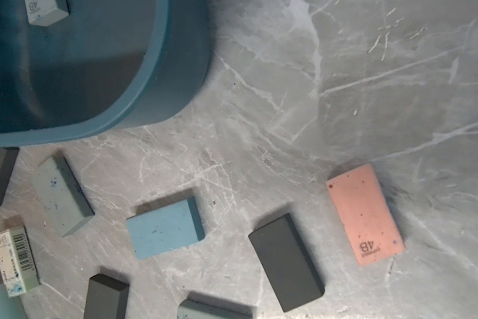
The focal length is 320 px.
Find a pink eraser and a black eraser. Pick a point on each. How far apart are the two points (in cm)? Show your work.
Pink eraser: at (357, 196), depth ≈ 16.2 cm
Black eraser: at (278, 244), depth ≈ 17.4 cm
Offset across the image ≈ 4.7 cm
Depth offset = 17.4 − 16.2 = 1.2 cm
Distance = √(offset across the image² + depth offset²) = √(4.7² + 1.2²) = 4.9 cm
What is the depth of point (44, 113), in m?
0.21
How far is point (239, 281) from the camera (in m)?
0.19
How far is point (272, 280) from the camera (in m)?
0.18
